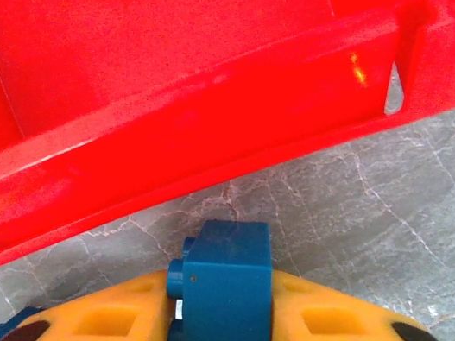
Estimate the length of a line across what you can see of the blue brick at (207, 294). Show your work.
Physical size: about 2.4 cm
Opposite edges: (167, 294), (271, 294)
Apparent size = 271 - 167 = 104 px
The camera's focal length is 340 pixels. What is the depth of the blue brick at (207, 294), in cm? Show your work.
Distance from the camera = focal length * physical size / apparent size = 340 * 2.4 / 104 = 7.8 cm
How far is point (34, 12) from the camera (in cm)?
10.0
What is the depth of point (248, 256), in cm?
7.7
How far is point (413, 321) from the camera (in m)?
0.07
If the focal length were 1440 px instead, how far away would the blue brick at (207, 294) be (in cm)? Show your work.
Distance from the camera = focal length * physical size / apparent size = 1440 * 2.4 / 104 = 33.2 cm
